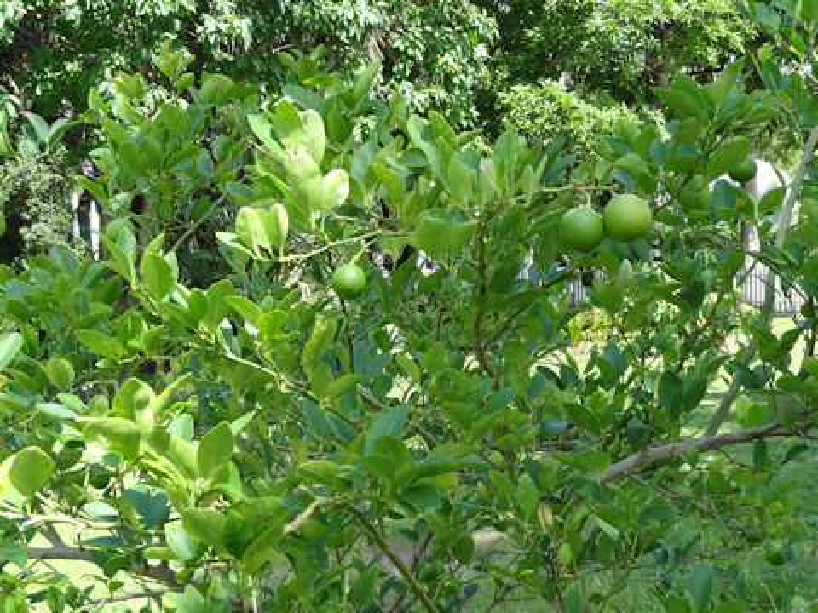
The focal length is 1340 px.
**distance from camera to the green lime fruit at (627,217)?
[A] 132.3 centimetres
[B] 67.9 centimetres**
[A] 132.3 centimetres

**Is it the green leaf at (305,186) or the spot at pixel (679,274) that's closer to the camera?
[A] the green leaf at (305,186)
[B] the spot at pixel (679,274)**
[A] the green leaf at (305,186)

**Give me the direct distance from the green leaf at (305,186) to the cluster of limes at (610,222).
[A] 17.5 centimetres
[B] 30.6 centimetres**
[B] 30.6 centimetres

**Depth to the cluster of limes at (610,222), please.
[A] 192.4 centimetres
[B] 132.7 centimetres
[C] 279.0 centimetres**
[B] 132.7 centimetres

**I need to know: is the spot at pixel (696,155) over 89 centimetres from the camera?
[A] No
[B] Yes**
[B] Yes

